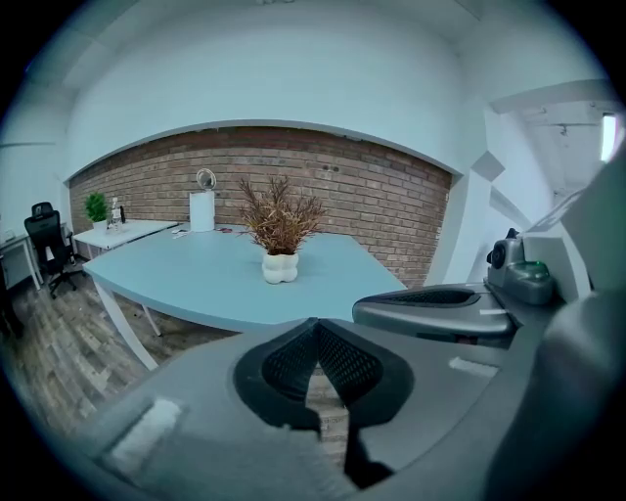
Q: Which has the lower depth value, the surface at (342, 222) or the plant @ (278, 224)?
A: the plant @ (278, 224)
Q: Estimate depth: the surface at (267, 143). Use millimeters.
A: 795 mm
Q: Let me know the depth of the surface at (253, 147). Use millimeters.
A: 796 mm
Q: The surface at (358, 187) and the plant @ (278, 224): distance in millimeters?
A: 810 mm
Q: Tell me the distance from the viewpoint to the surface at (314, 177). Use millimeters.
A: 889 mm
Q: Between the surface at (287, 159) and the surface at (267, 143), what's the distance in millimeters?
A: 166 mm
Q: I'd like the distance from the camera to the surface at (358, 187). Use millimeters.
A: 924 mm
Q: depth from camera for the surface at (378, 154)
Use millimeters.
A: 857 mm
